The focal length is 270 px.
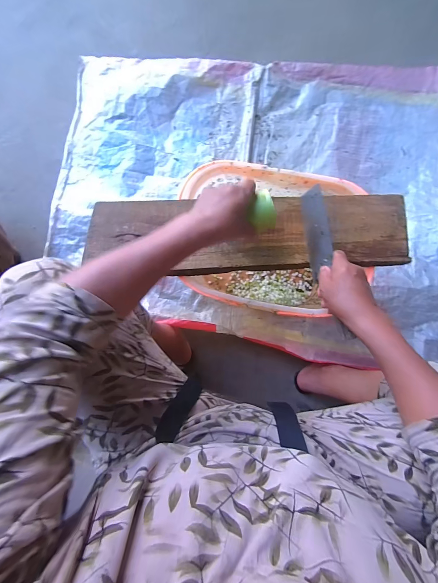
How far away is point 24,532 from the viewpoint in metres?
0.153

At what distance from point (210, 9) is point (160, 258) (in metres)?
1.034

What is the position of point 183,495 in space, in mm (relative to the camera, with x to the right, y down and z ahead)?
(-28, 160, 214)

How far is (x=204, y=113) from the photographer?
2.740ft

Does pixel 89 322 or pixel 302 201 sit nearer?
pixel 89 322

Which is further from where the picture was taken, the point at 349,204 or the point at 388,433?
the point at 349,204

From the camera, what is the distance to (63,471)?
202 mm

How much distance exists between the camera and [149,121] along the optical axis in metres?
0.836

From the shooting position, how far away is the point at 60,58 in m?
0.885

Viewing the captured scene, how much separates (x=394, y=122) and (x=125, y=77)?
32.49 inches

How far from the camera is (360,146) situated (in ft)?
2.665

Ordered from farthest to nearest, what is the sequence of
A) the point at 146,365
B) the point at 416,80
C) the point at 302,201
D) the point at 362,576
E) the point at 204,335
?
the point at 416,80 → the point at 204,335 → the point at 302,201 → the point at 146,365 → the point at 362,576

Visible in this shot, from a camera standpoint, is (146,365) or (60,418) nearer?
(60,418)

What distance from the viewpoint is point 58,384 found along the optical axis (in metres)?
0.223

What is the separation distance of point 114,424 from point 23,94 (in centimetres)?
109.2

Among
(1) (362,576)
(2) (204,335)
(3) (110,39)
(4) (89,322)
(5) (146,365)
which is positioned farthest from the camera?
(3) (110,39)

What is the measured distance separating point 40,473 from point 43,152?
99.5 centimetres

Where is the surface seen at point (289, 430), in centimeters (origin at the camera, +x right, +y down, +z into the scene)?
(9.3, 18.2, 35.7)

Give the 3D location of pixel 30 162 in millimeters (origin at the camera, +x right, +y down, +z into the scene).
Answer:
(-599, -412, 870)

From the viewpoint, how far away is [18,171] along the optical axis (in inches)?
34.03

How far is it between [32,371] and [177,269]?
0.334 m

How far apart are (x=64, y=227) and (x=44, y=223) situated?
0.250 feet

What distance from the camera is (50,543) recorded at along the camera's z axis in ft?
0.556
